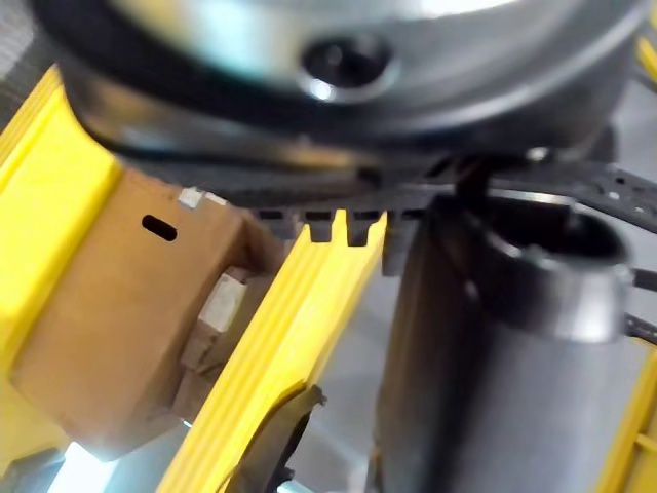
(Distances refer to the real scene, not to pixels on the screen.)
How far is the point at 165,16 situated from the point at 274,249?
21.45 inches

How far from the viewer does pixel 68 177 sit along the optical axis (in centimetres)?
49.0

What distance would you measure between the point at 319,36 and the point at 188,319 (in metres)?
0.571

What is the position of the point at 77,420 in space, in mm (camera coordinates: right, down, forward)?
(-462, 270, 535)

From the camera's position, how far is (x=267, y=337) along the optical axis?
32.5cm

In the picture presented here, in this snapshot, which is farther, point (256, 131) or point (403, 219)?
point (403, 219)

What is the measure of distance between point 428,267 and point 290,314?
27.8cm

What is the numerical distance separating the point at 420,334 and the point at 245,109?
53 mm

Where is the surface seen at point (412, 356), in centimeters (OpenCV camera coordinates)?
(1.5, 2.0, 6.6)

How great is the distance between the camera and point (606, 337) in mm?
45

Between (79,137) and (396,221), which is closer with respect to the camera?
(396,221)

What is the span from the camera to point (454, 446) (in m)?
0.060

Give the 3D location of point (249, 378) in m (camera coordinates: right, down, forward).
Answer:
(-0.097, 0.119, 0.325)

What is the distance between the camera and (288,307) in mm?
325

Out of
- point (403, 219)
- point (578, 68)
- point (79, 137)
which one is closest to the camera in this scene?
point (578, 68)

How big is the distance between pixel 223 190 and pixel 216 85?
0.028 metres

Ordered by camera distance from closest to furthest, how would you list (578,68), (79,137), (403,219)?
1. (578,68)
2. (403,219)
3. (79,137)

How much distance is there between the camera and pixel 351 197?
0.073 meters

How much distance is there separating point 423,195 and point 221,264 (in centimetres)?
52.6

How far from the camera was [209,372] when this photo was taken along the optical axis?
57.3cm

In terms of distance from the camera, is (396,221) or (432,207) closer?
(432,207)

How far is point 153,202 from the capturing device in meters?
0.559

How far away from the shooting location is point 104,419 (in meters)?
0.528
